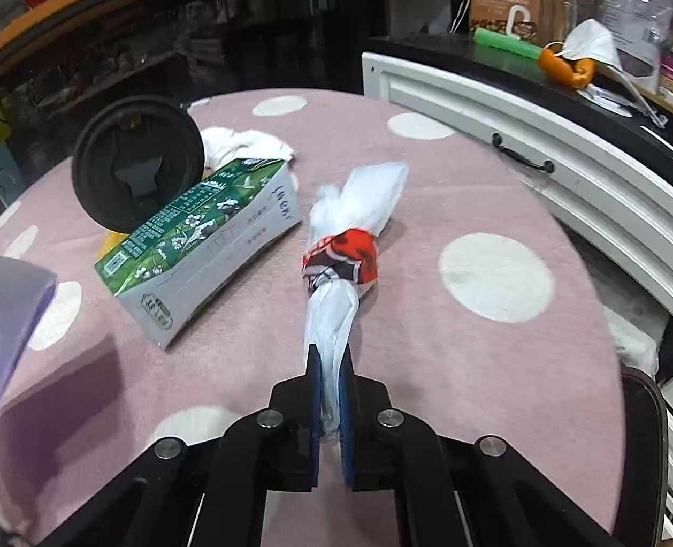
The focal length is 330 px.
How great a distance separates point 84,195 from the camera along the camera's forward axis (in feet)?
0.482

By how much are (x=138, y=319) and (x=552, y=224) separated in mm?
267

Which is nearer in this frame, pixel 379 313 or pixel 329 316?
pixel 329 316

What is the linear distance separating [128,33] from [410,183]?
2.178 m

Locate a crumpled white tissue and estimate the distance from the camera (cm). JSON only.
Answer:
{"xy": [243, 142], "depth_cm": 27.2}

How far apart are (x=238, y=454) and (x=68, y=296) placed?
233 millimetres

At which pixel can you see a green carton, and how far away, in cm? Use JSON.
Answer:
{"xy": [200, 244], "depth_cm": 15.3}

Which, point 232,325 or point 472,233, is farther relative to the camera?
point 472,233

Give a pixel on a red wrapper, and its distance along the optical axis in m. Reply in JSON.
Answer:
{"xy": [344, 255], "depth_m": 0.149}

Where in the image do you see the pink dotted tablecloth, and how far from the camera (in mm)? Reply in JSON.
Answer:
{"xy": [462, 367], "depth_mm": 144}

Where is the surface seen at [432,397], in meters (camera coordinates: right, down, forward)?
(0.043, 0.055, 0.136)

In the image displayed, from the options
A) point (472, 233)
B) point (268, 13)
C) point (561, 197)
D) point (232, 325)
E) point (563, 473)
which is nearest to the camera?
point (563, 473)

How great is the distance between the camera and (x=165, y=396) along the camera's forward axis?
0.472 ft

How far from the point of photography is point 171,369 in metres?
0.155

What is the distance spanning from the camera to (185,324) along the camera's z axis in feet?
0.534

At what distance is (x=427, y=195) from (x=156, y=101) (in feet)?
0.637

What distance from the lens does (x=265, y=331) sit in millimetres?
167

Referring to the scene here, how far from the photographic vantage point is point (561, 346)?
14.2 cm

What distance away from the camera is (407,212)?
0.220 meters

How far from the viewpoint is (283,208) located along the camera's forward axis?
0.637 ft

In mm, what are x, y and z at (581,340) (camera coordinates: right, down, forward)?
(135, 36, 142)
